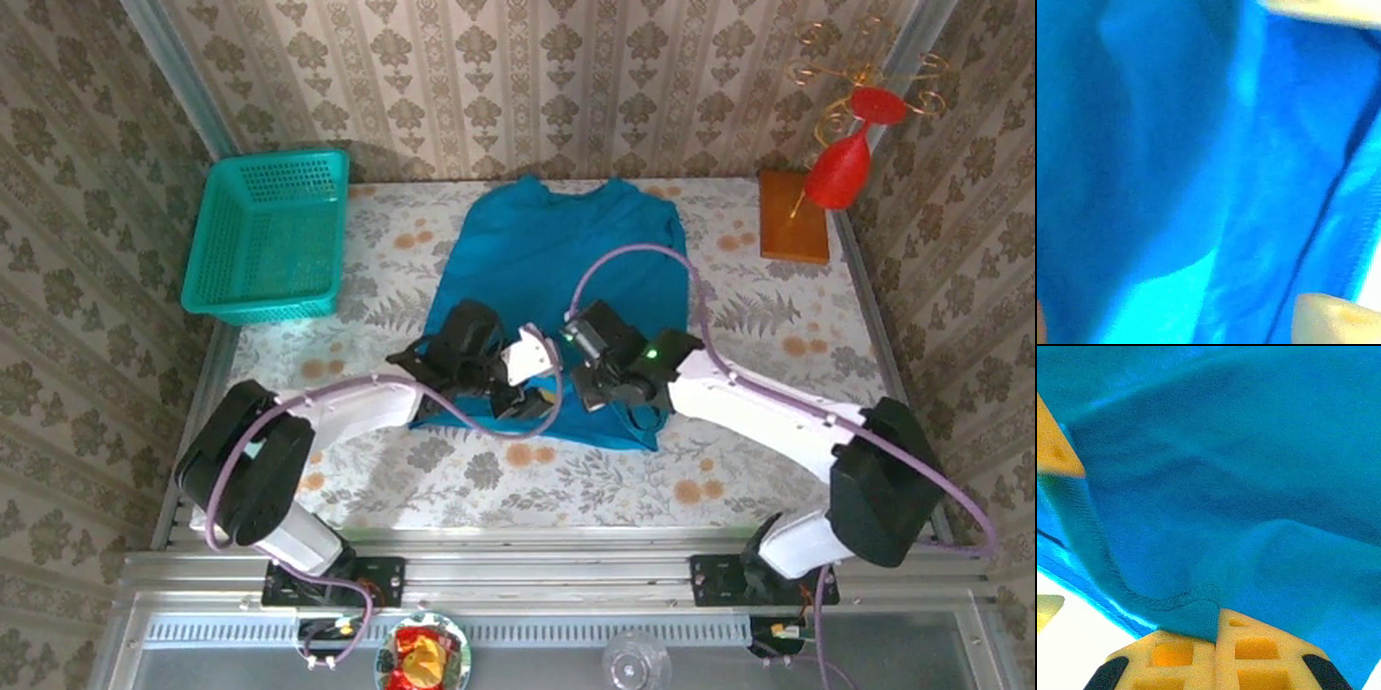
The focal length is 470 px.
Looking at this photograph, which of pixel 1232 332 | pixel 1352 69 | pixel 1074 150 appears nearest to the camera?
pixel 1232 332

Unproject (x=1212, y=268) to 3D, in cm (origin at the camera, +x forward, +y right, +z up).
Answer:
(18.1, 0.1, -3.7)

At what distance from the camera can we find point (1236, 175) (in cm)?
19.6

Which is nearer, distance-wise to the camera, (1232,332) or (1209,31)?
(1232,332)

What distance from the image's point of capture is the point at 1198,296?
0.582ft

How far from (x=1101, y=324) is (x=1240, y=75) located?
120 millimetres

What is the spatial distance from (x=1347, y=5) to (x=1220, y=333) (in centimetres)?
13.5

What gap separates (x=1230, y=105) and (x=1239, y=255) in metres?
0.066

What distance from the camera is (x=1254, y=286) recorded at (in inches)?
7.05

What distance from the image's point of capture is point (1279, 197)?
194 millimetres

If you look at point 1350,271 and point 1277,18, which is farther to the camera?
point 1277,18

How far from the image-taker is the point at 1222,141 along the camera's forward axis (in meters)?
0.199

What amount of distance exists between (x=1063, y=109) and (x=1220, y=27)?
0.084 m

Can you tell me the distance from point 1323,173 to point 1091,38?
0.403 ft

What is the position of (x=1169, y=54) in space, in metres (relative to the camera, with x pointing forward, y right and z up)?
(0.215, -0.019, 0.055)

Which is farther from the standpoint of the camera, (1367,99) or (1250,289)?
(1367,99)

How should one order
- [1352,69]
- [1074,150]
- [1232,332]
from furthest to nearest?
[1352,69]
[1074,150]
[1232,332]

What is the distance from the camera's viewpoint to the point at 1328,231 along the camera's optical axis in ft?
0.617

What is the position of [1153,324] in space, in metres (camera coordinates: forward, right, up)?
(0.170, -0.020, -0.055)

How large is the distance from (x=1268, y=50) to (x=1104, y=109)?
0.267ft

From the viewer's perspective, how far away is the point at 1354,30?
0.224m

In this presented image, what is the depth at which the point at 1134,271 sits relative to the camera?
17.6 centimetres

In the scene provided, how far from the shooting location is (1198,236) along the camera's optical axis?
18.3 centimetres
